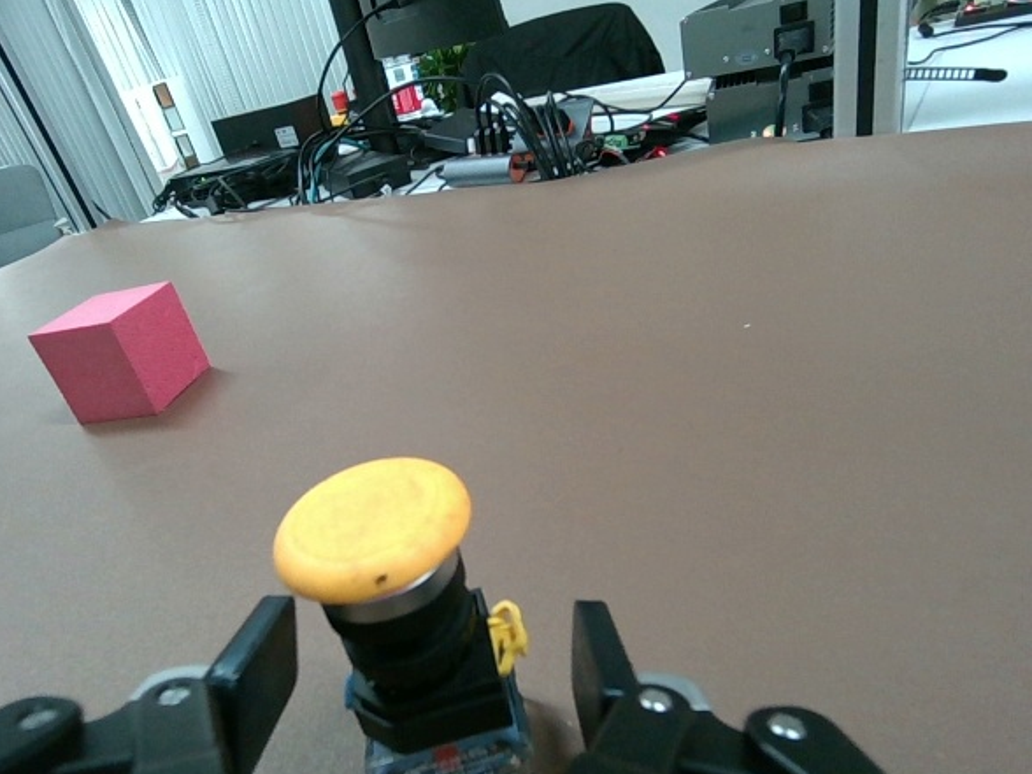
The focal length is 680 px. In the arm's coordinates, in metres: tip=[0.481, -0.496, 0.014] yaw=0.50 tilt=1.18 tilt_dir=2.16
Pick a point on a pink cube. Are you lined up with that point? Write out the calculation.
Pink cube: pixel (121, 355)
Going straight down, the gripper lands at: (433, 654)
Gap right in the picture ≈ -0.181 m
Gap up in the picture ≈ 0.222 m
Picture right, in the arm's axes = (cos(yaw), sin(yaw)) = (cos(0.50), sin(0.50)) = (0.878, 0.479)
Picture up, in the arm's axes = (-sin(yaw), cos(yaw)) = (-0.479, 0.878)
Move = gap right · picture right + gap up · picture up = -0.181 · (0.878, 0.479) + 0.222 · (-0.479, 0.878) = (-0.265, 0.108) m
New position = tip + move = (0.481, -0.496) + (-0.265, 0.108) = (0.216, -0.388) m
Length of the move = √((-0.265)² + 0.108²) = 0.286 m
Lined up (within 0.02 m)? 0.286 ≥ 0.02, so no
